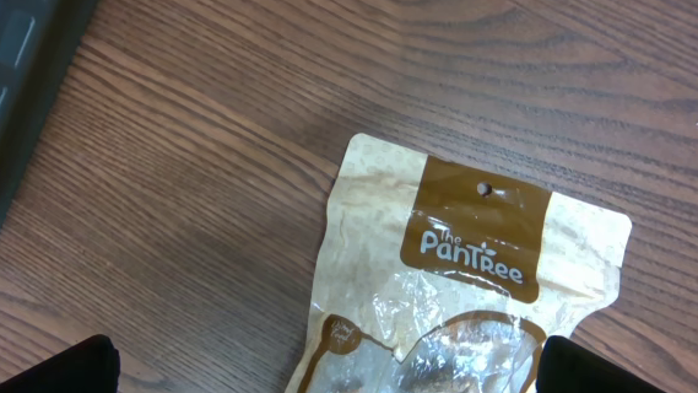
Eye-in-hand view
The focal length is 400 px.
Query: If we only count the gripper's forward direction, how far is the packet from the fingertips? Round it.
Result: 4 in.
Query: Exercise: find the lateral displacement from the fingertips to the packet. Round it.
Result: 3 in to the right.
